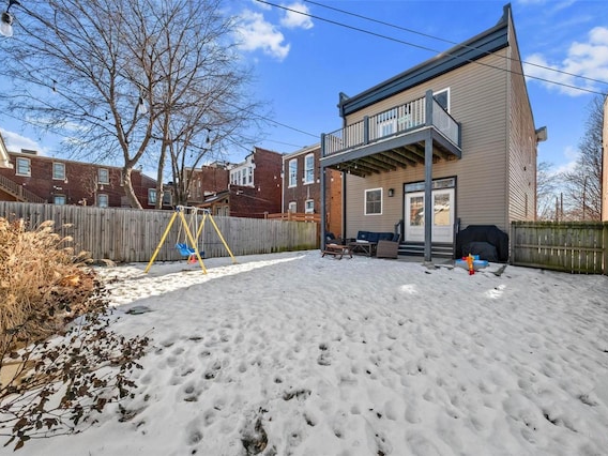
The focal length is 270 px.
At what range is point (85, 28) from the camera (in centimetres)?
905

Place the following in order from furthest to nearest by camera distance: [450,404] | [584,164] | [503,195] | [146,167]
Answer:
1. [584,164]
2. [146,167]
3. [503,195]
4. [450,404]

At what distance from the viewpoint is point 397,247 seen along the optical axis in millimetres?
9178

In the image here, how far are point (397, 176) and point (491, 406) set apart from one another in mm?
9564

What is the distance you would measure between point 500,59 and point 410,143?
12.6 feet

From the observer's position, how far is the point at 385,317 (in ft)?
11.9

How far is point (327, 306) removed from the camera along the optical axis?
13.2 feet

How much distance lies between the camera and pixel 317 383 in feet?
7.44

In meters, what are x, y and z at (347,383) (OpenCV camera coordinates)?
(0.37, 1.31, 2.28)

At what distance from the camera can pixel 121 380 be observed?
2018mm

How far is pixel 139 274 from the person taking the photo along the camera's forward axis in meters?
6.79

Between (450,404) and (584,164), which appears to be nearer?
(450,404)

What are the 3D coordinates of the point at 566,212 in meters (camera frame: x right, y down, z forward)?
(24.96, -1.50, 25.51)

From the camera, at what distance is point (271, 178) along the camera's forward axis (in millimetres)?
22895

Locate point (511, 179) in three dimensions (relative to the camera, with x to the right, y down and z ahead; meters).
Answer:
(6.47, -1.53, 8.40)

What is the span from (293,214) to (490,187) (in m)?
8.87

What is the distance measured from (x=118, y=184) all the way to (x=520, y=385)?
31.1 meters

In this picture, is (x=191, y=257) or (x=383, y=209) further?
(x=383, y=209)

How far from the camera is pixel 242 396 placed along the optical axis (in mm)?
2113

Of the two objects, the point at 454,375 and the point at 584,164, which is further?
the point at 584,164

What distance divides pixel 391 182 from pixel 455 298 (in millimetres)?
7195

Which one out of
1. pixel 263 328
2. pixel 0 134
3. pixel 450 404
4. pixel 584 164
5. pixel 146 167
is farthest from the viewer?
pixel 584 164

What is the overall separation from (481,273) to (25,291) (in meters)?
7.92
